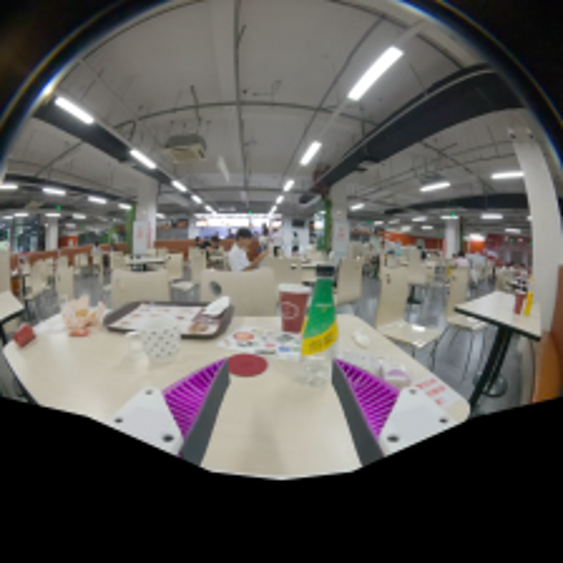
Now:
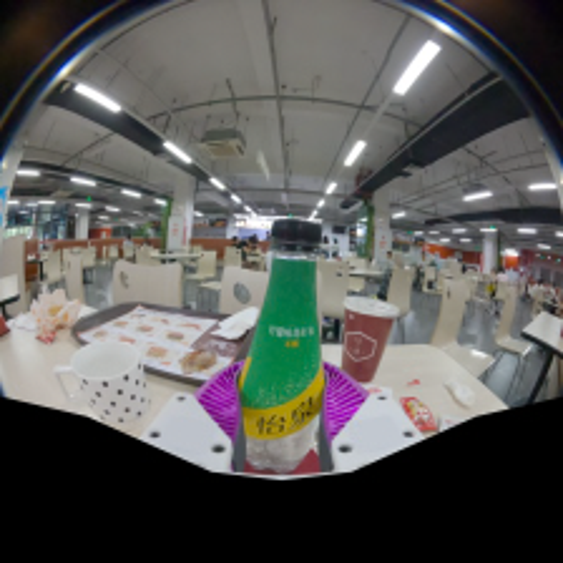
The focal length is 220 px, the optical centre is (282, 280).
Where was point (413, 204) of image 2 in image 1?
[371, 196]
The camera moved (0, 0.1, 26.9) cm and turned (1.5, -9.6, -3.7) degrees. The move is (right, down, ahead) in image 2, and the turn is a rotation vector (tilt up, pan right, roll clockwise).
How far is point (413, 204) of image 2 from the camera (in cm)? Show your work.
Same point in image 1: (371, 196)
Lens distortion: too large to triangulate
Estimated depth ≈ 620.8 cm
